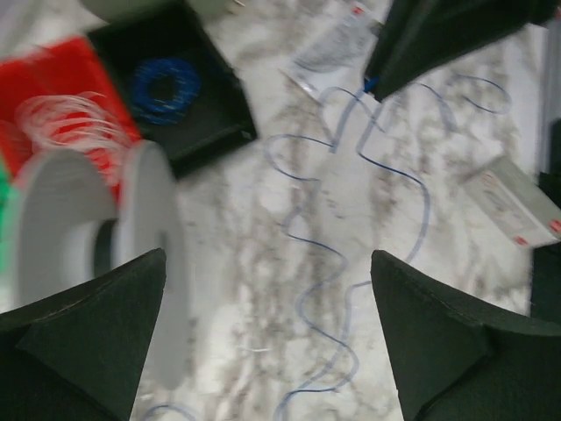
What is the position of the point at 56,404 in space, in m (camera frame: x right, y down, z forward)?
(-0.051, 0.043, 0.077)

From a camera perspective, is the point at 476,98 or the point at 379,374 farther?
the point at 476,98

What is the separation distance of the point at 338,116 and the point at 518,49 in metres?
0.316

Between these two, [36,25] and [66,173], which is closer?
[66,173]

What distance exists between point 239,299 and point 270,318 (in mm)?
40

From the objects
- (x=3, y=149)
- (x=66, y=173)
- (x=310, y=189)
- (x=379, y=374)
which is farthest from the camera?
(x=310, y=189)

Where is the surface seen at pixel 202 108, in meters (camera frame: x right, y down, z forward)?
(-0.103, -0.137, 0.440)

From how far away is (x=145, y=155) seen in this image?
249 millimetres

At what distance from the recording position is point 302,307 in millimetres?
389

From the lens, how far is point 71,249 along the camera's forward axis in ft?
0.819

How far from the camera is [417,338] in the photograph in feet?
0.322

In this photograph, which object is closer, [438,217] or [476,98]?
[438,217]

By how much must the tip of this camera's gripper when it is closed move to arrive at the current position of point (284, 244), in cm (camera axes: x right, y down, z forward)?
(0.8, 1.6, 25.7)

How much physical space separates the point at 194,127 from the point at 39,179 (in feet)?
0.760

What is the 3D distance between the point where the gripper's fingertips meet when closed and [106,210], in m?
0.243

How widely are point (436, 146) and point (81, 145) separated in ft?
1.477

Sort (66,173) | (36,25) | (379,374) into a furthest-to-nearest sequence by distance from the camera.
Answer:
(36,25)
(379,374)
(66,173)

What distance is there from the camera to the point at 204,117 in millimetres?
437

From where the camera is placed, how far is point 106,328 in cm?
9.8

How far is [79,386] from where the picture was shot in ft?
0.280

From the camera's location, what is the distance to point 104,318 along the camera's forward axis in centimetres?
9.7

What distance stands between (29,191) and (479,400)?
0.248m

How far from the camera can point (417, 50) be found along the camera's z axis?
15.0 centimetres

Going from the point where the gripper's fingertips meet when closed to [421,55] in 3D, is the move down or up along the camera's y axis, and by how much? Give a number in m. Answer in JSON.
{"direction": "up", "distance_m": 0.091}

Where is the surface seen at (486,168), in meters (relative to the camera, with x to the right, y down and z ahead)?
(0.240, -0.054, 0.404)

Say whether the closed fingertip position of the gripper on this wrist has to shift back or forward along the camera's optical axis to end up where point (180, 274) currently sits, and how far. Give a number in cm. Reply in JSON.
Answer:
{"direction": "forward", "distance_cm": 18.6}

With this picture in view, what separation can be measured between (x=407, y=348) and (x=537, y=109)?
54.6 centimetres
